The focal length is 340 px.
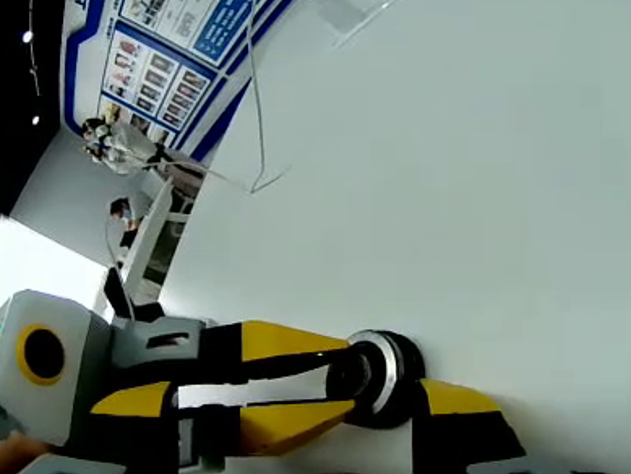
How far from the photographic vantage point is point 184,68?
2502mm

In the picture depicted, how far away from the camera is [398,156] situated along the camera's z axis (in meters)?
0.209

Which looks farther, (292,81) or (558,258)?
(292,81)

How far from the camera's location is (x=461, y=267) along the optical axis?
139 millimetres

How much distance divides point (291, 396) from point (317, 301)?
62 millimetres

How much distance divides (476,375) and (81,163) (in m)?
4.741

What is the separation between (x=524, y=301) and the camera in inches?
4.25

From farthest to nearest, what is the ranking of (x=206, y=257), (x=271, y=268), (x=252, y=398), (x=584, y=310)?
1. (x=206, y=257)
2. (x=271, y=268)
3. (x=252, y=398)
4. (x=584, y=310)

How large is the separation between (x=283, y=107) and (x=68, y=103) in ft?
13.236

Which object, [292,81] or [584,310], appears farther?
[292,81]

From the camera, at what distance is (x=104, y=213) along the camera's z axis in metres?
3.706

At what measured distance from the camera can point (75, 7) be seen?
1.870 metres

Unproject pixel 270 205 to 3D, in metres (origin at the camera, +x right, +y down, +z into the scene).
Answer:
(-0.046, -0.032, 0.350)

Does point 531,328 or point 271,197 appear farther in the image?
point 271,197

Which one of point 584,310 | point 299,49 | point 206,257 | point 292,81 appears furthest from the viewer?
point 299,49

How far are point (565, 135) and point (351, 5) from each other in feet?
1.197

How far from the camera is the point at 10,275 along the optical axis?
2.892 meters

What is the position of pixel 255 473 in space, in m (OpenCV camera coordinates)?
(-0.035, 0.150, 0.178)

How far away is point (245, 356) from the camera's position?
0.456 ft

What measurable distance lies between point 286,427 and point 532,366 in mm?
92

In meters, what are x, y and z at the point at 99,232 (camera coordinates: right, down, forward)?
(-2.657, -0.031, 3.657)

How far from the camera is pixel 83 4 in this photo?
1.856 metres

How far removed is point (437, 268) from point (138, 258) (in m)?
1.995
